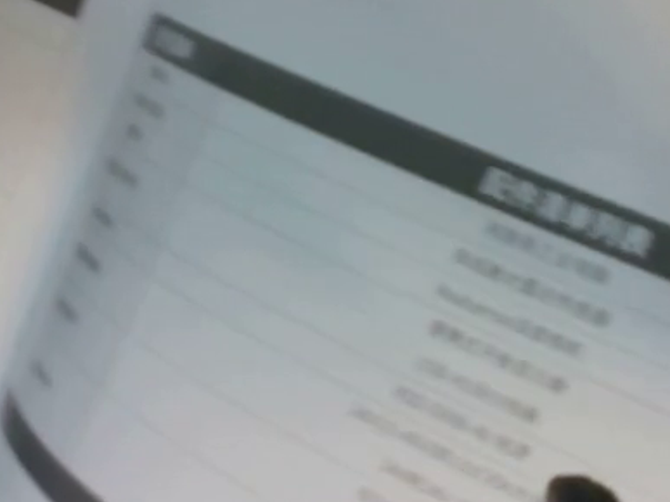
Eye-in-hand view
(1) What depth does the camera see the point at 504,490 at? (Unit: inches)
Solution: 6.1 in.
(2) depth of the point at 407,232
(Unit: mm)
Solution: 165 mm.
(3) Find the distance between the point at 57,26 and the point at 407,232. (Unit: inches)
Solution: 3.7 in.
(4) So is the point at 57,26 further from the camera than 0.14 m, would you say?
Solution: Yep.
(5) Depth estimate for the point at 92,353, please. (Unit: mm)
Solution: 198 mm.
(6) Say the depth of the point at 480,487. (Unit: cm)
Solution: 15.7 cm.
